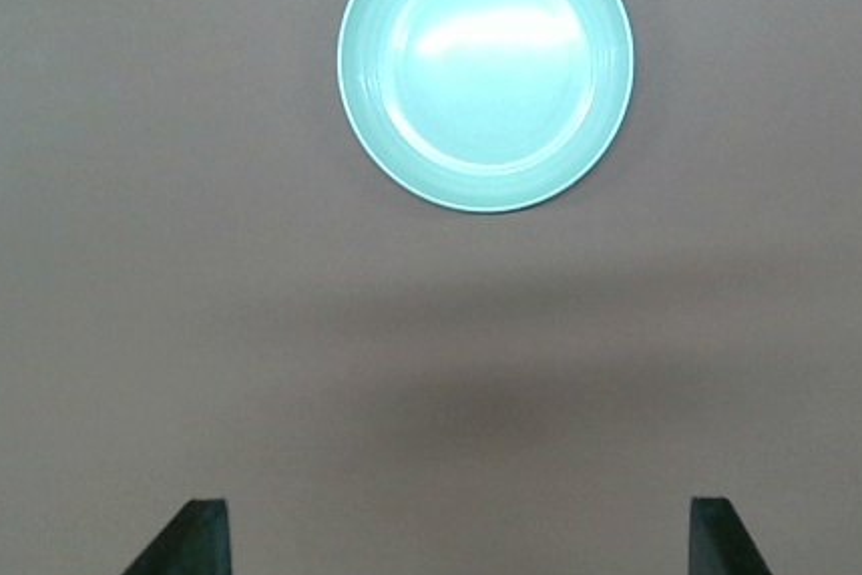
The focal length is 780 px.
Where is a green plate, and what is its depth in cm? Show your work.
Position in the image: (487, 59)
Endpoints: (338, 61), (633, 61)
Span in the image = 633 - 338 = 295 px
Physical span ~ 19.7 cm
Depth = focal length * physical span / span in the image = 780 * 19.7 / 295 = 52.1 cm
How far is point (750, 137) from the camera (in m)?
0.545
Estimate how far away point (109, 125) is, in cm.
55.1
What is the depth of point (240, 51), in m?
0.543
